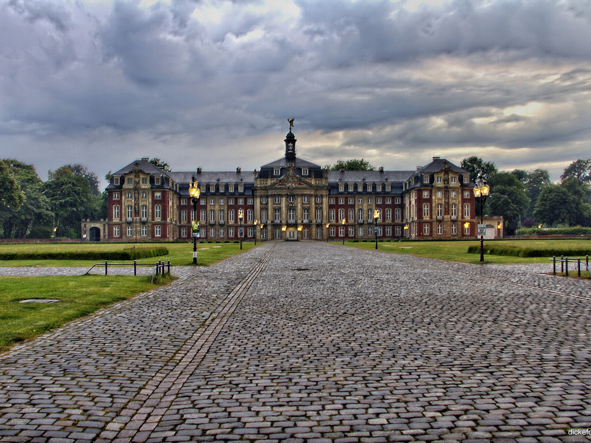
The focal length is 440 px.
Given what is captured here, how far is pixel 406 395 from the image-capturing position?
16.9ft

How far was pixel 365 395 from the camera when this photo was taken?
5174 mm

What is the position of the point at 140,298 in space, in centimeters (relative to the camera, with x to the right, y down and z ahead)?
(-464, 231, 1324)

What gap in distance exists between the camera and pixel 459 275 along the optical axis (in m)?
19.7

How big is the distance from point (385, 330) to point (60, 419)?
5740mm

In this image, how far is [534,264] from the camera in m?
25.5

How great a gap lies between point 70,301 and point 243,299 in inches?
184

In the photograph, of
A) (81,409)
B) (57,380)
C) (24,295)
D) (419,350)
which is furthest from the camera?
(24,295)

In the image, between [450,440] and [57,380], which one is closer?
[450,440]

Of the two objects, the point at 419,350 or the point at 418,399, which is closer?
the point at 418,399

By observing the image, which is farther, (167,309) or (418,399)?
(167,309)

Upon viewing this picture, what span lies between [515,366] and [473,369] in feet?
2.17

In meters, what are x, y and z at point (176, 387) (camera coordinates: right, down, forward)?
(-1.50, 2.09, 5.57)

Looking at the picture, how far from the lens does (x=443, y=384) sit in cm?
550

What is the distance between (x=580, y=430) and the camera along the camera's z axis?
4247 millimetres

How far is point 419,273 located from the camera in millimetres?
20298

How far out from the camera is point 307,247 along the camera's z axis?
58.9 meters

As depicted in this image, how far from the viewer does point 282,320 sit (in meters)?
9.65

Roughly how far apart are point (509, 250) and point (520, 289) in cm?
2121

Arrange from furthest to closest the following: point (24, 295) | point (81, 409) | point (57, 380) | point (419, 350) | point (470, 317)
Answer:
point (24, 295)
point (470, 317)
point (419, 350)
point (57, 380)
point (81, 409)

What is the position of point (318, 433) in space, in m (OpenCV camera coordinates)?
(0.22, 2.05, 4.25)

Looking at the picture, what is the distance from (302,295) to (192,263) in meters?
15.3

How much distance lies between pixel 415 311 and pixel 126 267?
19296mm
